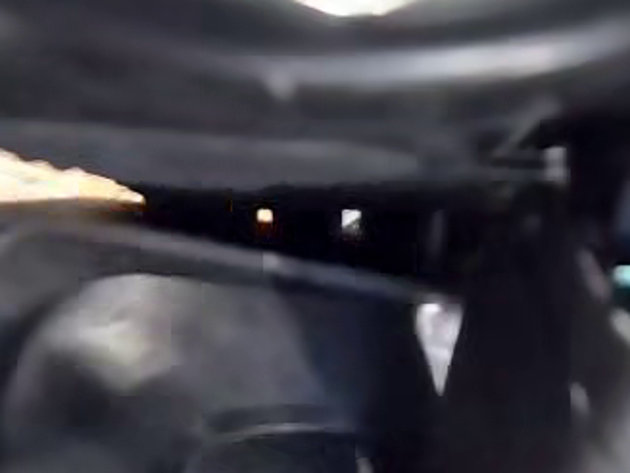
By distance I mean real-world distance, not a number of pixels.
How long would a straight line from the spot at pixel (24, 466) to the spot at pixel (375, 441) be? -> 0.067m
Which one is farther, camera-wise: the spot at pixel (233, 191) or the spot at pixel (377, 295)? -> The spot at pixel (377, 295)
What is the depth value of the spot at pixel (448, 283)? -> 0.095m
